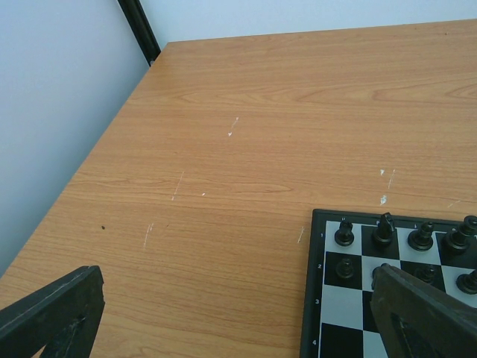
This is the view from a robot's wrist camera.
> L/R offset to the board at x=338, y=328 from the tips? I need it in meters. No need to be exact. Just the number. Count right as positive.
0.08
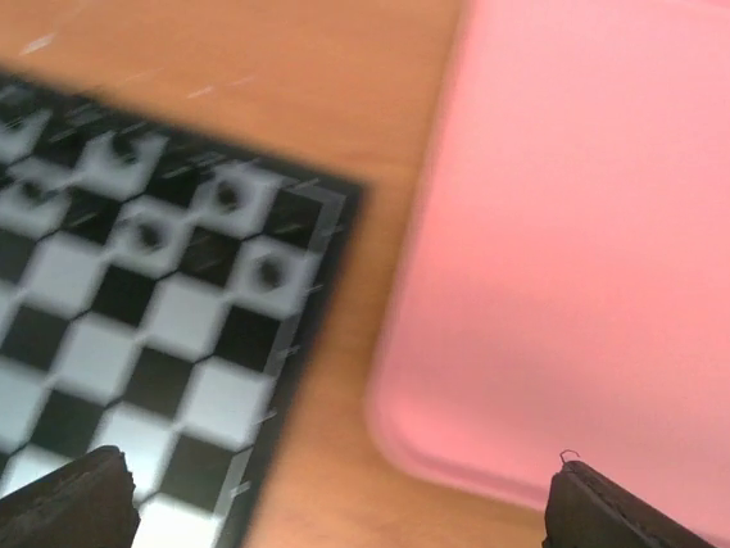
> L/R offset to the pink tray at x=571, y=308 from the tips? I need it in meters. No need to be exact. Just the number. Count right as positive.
0.11
